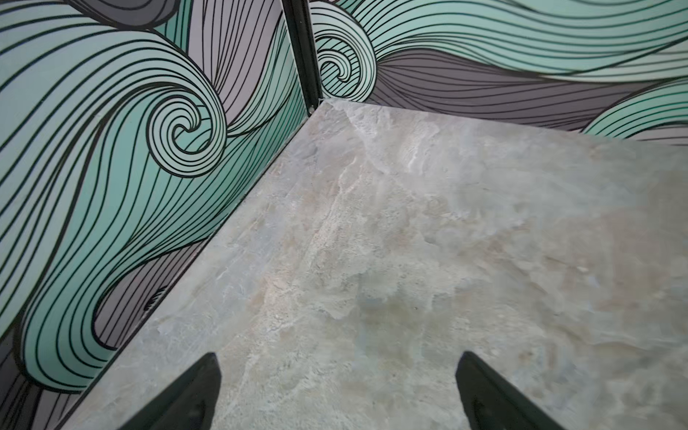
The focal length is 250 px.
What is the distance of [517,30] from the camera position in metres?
0.332

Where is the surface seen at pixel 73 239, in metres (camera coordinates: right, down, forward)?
(-0.261, 0.022, 0.230)

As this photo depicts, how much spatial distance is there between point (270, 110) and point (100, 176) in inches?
10.20

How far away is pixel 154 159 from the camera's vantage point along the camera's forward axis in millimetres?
280

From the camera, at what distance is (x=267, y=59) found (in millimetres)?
398

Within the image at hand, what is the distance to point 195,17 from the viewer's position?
28.5cm

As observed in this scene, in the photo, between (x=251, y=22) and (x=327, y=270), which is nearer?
(x=327, y=270)

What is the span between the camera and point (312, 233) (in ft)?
0.986

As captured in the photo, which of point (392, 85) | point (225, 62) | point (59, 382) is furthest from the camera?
point (392, 85)

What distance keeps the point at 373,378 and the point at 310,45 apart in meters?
0.483

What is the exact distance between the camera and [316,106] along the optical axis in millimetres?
511

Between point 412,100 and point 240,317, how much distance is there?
1.377 feet

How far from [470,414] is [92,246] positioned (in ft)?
1.122

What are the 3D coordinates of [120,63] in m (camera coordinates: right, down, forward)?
(-0.214, -0.136, 0.234)

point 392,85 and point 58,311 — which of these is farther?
point 392,85

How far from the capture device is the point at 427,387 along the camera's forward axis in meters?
0.199

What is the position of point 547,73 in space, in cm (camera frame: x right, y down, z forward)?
(27.7, -18.1, 34.9)

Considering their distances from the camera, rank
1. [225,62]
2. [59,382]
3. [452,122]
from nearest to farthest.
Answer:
[59,382] → [225,62] → [452,122]

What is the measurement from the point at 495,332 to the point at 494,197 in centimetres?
15.2

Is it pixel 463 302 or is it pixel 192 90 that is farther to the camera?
pixel 192 90

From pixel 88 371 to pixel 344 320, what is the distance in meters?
0.296

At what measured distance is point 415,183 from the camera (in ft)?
1.081

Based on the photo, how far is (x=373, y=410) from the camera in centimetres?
19.4
